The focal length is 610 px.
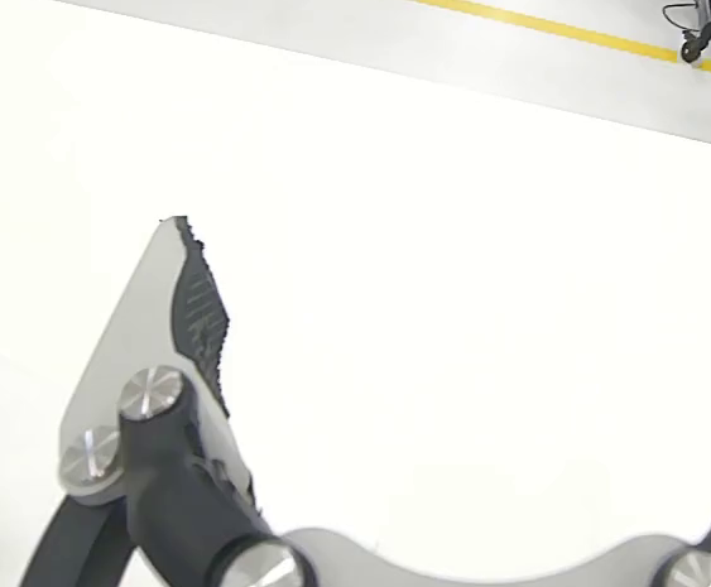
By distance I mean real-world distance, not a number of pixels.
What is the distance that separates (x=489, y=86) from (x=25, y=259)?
1590mm

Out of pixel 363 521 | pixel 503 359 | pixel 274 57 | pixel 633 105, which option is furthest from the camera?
pixel 633 105

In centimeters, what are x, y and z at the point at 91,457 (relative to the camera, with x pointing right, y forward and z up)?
(-3.4, 9.0, -2.1)

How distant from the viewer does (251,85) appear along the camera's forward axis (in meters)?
0.468

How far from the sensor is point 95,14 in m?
0.515

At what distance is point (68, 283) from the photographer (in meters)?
0.355

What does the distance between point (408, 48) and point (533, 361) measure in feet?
5.507

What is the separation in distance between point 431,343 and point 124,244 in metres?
0.186

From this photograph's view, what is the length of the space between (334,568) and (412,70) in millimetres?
1811

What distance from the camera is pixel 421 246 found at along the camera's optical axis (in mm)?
375

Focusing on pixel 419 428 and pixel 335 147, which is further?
pixel 335 147

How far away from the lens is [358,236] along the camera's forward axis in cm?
38.0

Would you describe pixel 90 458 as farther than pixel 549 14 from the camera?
No

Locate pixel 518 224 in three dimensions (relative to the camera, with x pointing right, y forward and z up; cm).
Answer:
(10.9, 38.9, 4.5)

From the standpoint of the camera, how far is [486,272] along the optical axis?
0.365 m

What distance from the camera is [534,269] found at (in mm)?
366

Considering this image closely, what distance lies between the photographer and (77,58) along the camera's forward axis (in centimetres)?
47.7

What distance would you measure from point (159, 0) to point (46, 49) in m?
1.596

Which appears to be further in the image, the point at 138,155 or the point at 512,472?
the point at 138,155

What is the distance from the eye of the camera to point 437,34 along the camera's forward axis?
1.872 metres

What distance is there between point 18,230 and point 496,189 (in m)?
0.294

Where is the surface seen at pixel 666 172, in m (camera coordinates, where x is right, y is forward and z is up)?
(0.236, 0.421, 0.088)

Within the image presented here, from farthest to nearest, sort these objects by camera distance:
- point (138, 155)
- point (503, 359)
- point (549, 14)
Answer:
point (549, 14)
point (138, 155)
point (503, 359)
